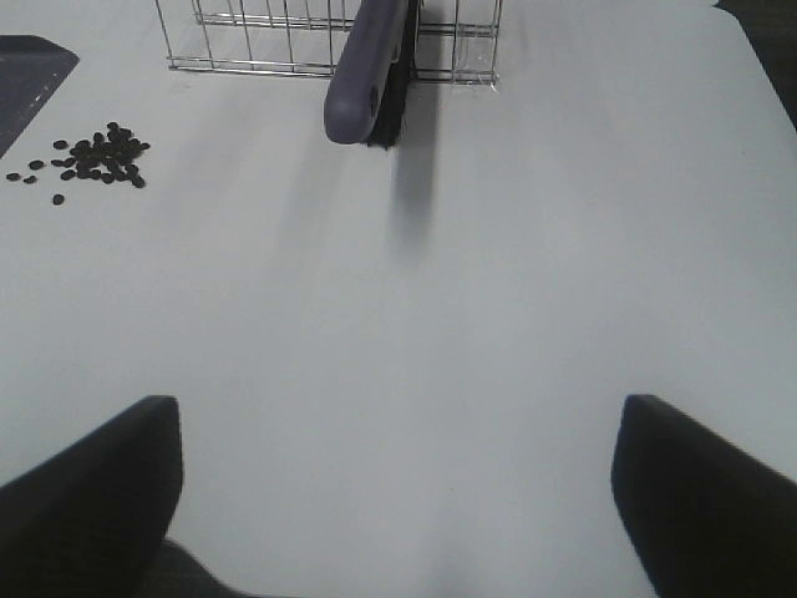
Question: distance left right from fingers to the brush near <367, 70>?
Answer: left 0.012 metres

Question: How far does the hand need to go straight ahead to be even with the brush near <367, 70>?
Answer: 0.277 metres

Question: In the gripper frame, what's the up/down move from the current aim to the brush near <367, 70>?
Answer: up 0.055 metres

